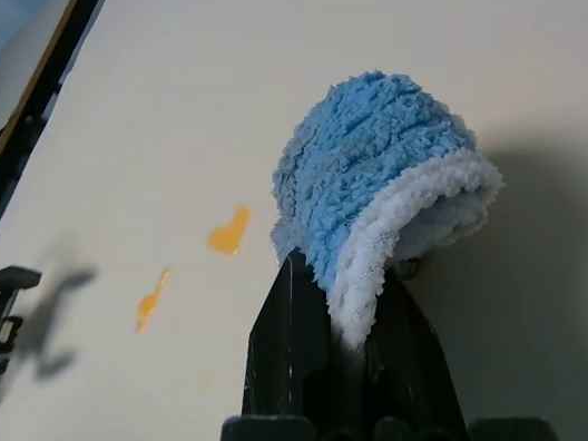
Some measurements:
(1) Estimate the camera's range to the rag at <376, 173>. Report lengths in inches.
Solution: about 4.2 inches
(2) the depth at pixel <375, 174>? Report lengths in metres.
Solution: about 0.106 metres
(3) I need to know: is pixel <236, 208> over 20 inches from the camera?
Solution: no
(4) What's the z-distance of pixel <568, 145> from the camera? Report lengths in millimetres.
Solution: about 188 millimetres
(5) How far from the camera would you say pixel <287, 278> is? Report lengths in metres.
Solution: about 0.106 metres
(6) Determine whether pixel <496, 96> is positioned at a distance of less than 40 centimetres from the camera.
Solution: yes
